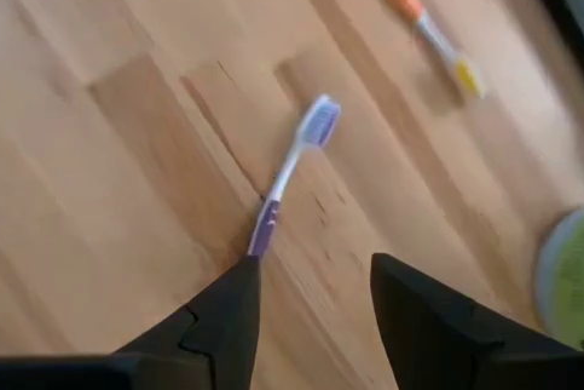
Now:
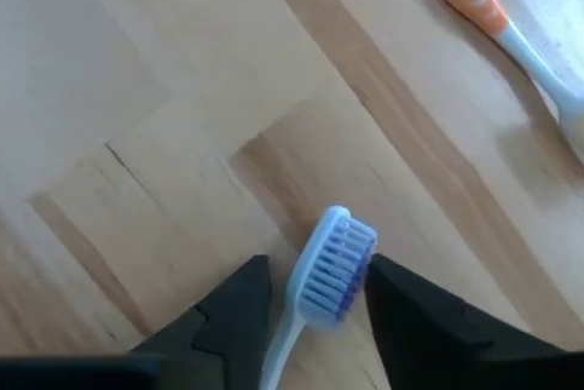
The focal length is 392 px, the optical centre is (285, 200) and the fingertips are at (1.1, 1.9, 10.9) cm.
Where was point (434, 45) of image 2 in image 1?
[381, 25]
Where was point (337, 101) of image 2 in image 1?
[331, 48]
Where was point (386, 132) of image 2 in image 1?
[354, 66]
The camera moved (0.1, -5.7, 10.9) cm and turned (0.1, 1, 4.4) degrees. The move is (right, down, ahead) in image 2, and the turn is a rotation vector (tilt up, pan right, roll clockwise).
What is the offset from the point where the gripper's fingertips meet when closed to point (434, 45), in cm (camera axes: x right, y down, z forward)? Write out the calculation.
Same point in image 1: (381, 25)
Lens distortion: small
With the camera's turn undone = (381, 25) rotated by (-0.1, -1, -4.4) degrees = (360, 20)
Disparity in x = 360 − 434 = -74 px
Pixels from centre = 360 − 285 = 75 px
Depth = (focal length × move right − pixels from centre × move ahead) ÷ disparity = (392 × 0.1 − 75 × 10.9) ÷ (-74) = (39.2 − 817.5) ÷ (-74) = -778.3 ÷ (-74) = 10.5 cm
Right of the camera = (x − centre x) × depth ÷ focal length = (434 − 285) × 10.5 ÷ 392 = 4.0 cm
Down from the camera = (y − centre y) × depth ÷ focal length = (45 − 200) × 10.5 ÷ 392 = -4.2 cm
Offset = (right, down, depth) − fingertips = (4.0, -4.2, 10.5) − (1.1, 1.9, 10.9) = (2.9, -6.1, -0.4) cm
Between the fingers? no
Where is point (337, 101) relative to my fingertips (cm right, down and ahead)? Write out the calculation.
Same point in image 1: (331, 48)
Lens distortion: small
With the camera's turn undone = (331, 48) rotated by (-0.1, -1, -4.4) degrees = (312, 46)
Disparity in y = 46 − 101 = -55 px
Pixels from centre = 46 − 200 = -154 px
Depth = (focal length × move down − pixels from centre × move ahead) ÷ disparity = (392 × (-5.7) − (-154) × 10.9) ÷ (-55) = (-2234.4 − (-1678.6)) ÷ (-55) = -555.8 ÷ (-55) = 10.1 cm
Right of the camera = (x − centre x) × depth ÷ focal length = (337 − 285) × 10.1 ÷ 392 = 1.3 cm
Down from the camera = (y − centre y) × depth ÷ focal length = (101 − 200) × 10.1 ÷ 392 = -2.6 cm
Offset = (right, down, depth) − fingertips = (1.3, -2.6, 10.1) − (1.1, 1.9, 10.9) = (0.2, -4.5, -0.8) cm
Between the fingers? no
